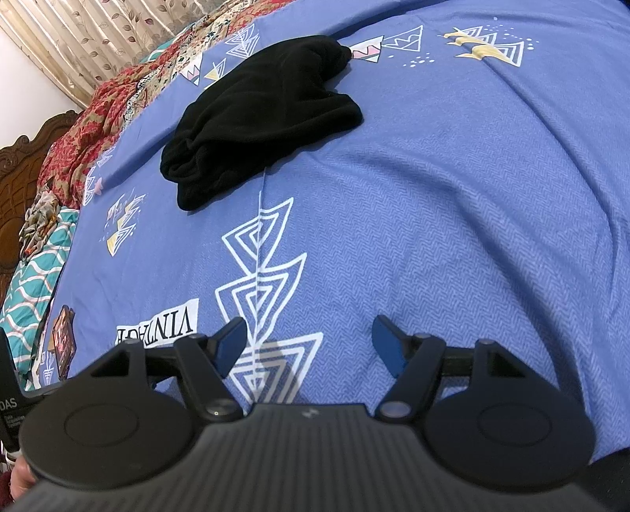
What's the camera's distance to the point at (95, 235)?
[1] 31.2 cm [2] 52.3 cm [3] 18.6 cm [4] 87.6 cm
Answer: [2] 52.3 cm
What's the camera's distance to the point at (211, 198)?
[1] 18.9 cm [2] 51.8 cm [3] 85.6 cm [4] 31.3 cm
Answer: [4] 31.3 cm
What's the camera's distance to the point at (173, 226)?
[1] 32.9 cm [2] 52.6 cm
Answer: [1] 32.9 cm
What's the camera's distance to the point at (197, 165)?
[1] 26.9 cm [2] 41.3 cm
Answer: [1] 26.9 cm
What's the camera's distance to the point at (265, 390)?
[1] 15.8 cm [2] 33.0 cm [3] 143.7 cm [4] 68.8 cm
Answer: [1] 15.8 cm
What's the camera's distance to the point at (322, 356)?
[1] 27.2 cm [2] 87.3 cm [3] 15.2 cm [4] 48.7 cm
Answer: [3] 15.2 cm
